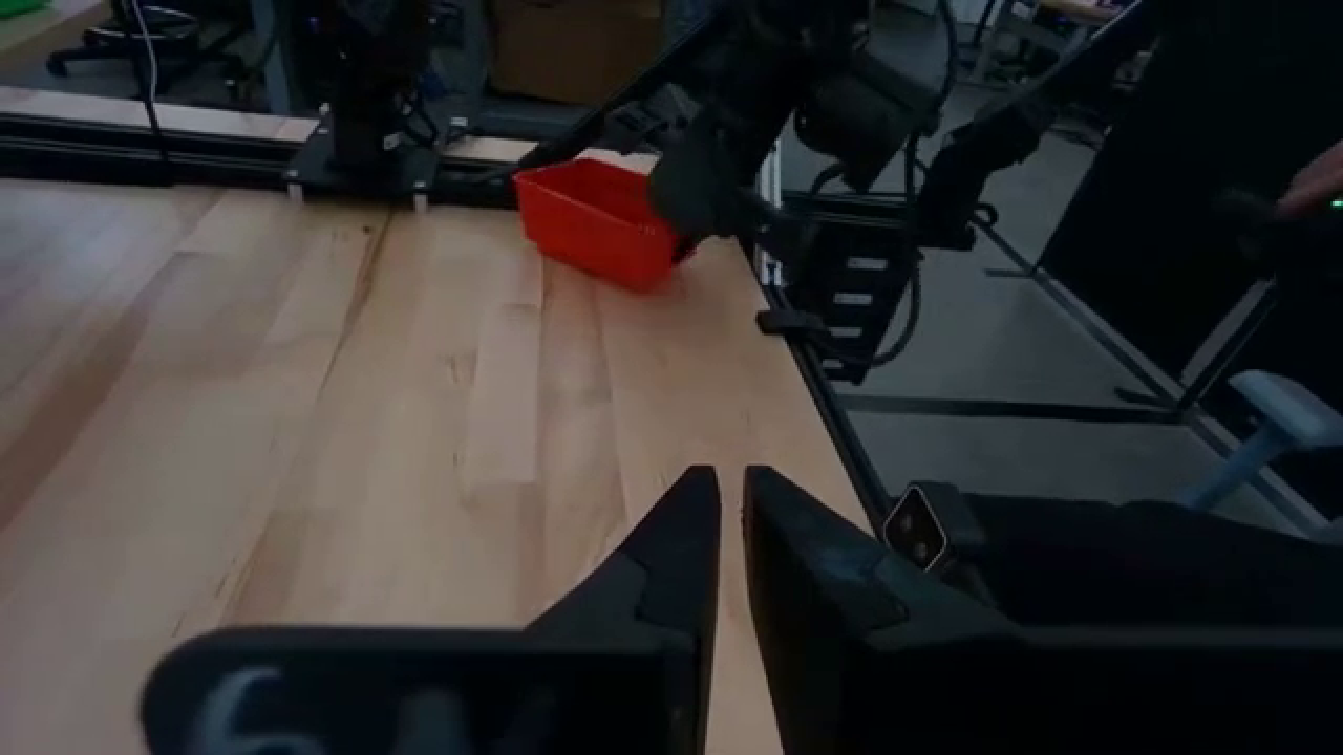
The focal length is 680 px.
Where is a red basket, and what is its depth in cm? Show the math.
Pixel: (594, 229)
Endpoints: (516, 184), (678, 248)
Size in the image = √((678 − 516)² + (248 − 184)²) = 174 px
Real size ≈ 15.1 cm
Depth = focal length × real size ÷ size in the image = 680 × 15.1 ÷ 174 = 59.0 cm
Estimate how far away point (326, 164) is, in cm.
61.6
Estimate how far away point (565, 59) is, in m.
2.19
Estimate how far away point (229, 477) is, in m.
0.36
